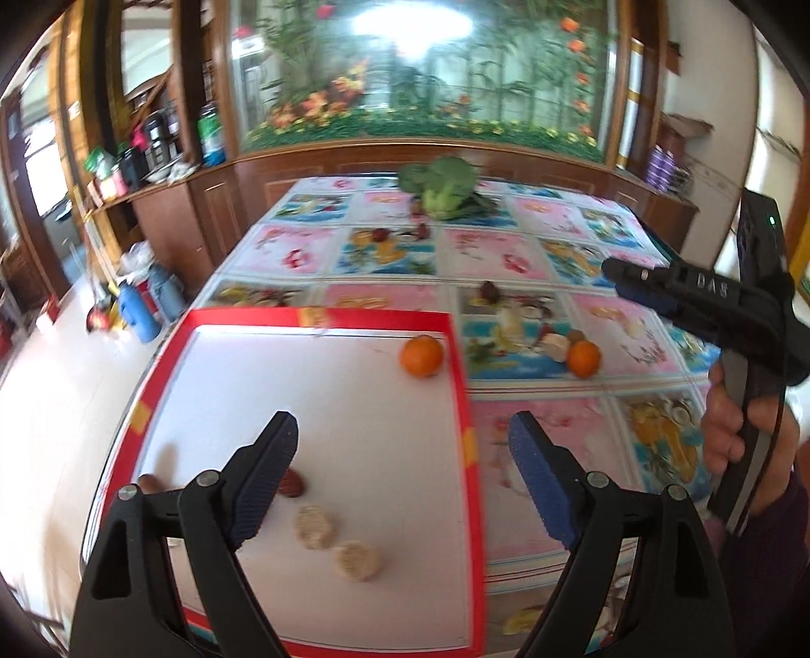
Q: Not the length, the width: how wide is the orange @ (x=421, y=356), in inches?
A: Probably around 1.4 inches.
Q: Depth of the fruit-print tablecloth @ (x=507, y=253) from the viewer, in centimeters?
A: 40.2 centimeters.
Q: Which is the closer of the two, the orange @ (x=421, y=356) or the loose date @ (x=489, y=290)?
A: The orange, I think.
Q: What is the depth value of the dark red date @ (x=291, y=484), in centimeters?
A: Maybe 17.0 centimeters.
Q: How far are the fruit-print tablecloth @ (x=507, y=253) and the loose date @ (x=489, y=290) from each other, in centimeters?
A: I get 11.8 centimeters.
